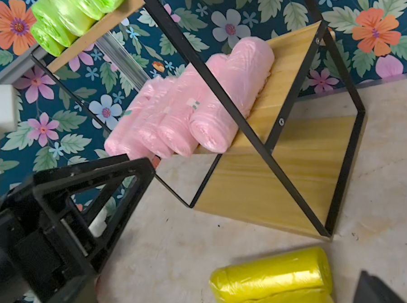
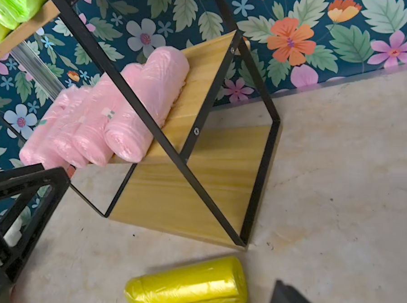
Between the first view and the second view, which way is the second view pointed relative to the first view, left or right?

right

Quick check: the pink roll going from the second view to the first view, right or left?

right

